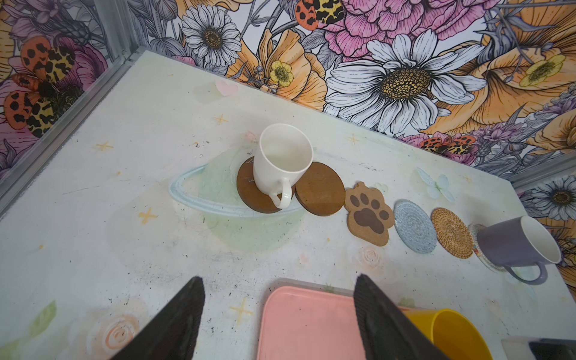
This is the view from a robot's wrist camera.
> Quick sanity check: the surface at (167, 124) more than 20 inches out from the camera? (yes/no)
no
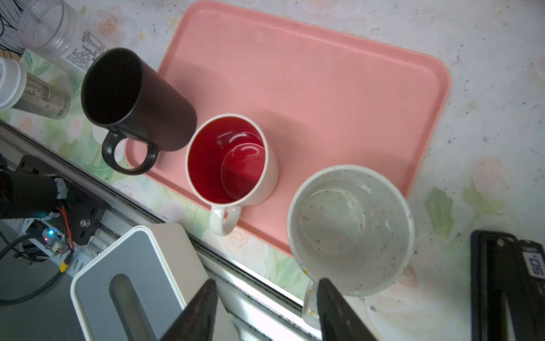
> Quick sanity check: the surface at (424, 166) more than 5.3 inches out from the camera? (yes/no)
yes
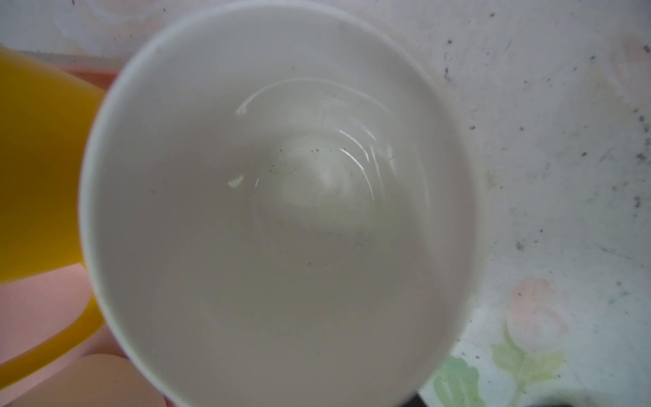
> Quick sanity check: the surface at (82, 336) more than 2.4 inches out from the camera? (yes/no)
yes
